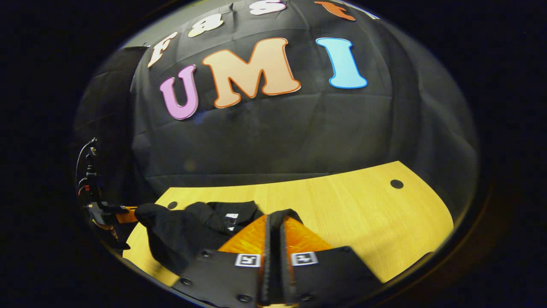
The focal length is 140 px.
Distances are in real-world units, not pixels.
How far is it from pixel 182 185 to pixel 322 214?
33.49 inches

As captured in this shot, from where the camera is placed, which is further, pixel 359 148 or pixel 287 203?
pixel 359 148

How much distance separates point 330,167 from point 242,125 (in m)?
0.426

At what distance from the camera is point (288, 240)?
0.304 ft

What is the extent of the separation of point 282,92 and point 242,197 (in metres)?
0.451

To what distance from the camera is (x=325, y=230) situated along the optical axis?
11.12 inches

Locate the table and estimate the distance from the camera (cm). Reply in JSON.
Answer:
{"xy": [363, 222], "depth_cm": 26.5}

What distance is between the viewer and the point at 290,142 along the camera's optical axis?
55.4cm

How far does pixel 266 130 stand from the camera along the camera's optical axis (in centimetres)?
54.4

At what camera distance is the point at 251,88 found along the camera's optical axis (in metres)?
0.457

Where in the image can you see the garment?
(188,235)

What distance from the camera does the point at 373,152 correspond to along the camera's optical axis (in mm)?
495

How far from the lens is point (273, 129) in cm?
53.8

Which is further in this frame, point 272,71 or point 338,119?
point 338,119

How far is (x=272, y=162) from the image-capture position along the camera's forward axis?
0.617m

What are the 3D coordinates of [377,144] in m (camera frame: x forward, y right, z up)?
(0.472, 0.464, 0.111)

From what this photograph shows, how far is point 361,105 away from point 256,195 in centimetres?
55.2

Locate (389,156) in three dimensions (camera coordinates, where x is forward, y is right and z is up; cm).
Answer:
(48.3, 55.8, 5.9)

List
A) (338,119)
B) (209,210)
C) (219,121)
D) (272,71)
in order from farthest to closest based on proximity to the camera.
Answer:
1. (219,121)
2. (338,119)
3. (272,71)
4. (209,210)
